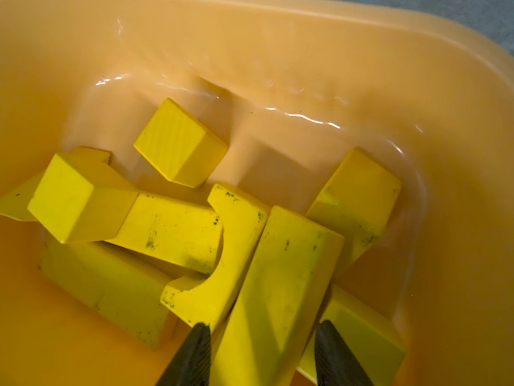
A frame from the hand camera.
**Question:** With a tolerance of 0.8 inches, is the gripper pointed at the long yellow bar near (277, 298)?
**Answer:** Yes.

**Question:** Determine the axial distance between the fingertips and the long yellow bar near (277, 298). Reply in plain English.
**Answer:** Only counting the approach direction, the long yellow bar near (277, 298) is forward of the fingertip plane by 1.3 centimeters.

